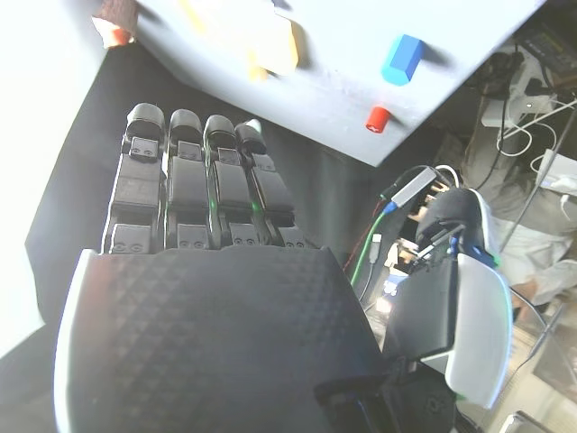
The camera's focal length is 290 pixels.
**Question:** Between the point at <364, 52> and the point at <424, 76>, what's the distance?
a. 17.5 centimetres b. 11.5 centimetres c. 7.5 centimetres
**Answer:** c

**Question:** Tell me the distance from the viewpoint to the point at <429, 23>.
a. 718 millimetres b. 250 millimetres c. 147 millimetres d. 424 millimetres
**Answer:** b

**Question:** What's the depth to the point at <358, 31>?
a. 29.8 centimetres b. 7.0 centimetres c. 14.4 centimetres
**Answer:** a

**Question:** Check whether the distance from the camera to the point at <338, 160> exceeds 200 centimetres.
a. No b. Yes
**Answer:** a

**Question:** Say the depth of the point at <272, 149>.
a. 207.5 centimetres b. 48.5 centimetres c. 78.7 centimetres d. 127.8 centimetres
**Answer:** c

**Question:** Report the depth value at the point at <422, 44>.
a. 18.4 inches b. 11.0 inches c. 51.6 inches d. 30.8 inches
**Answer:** b

